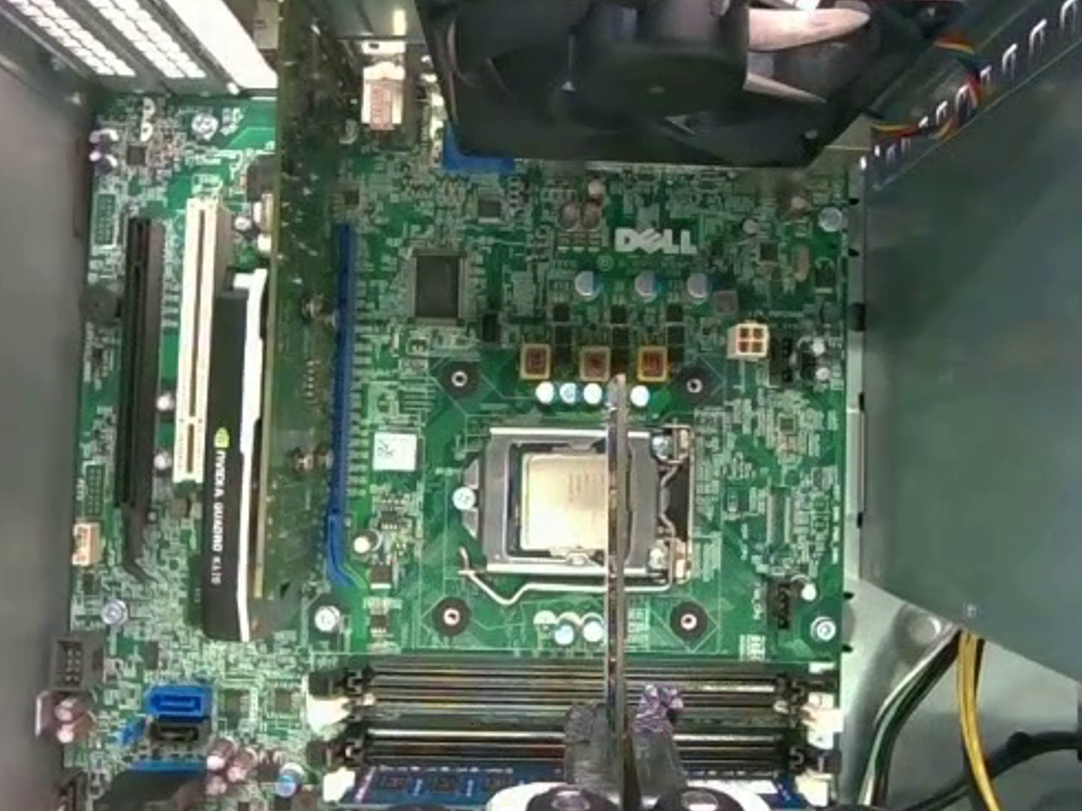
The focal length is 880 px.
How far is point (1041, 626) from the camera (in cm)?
18.4
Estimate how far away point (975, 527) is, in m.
0.21
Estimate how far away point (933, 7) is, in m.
0.14
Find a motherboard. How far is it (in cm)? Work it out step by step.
Pixel: (369, 338)
Endpoints: (80, 431), (843, 474)
Span in the image = √((843 - 80)² + (474 - 431)²) = 764 px
Actual span ≈ 24.4 cm
Depth = focal length · actual span / span in the image = 880 · 24.4 / 764 = 28.1 cm
